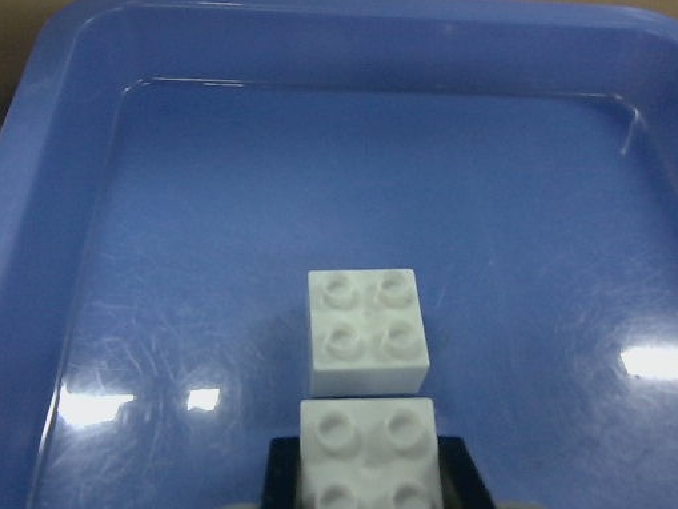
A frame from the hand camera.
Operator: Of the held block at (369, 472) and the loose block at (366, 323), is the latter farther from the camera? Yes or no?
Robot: yes
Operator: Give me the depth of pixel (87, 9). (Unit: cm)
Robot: 22.9 centimetres, roughly.
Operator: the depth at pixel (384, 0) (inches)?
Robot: Pixel (384, 0) sits about 9.7 inches away.
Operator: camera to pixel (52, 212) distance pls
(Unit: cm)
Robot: 19.2 centimetres from the camera.
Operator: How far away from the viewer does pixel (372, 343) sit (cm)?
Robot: Roughly 17.2 centimetres from the viewpoint.
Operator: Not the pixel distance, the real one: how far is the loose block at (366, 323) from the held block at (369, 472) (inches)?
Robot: roughly 1.8 inches
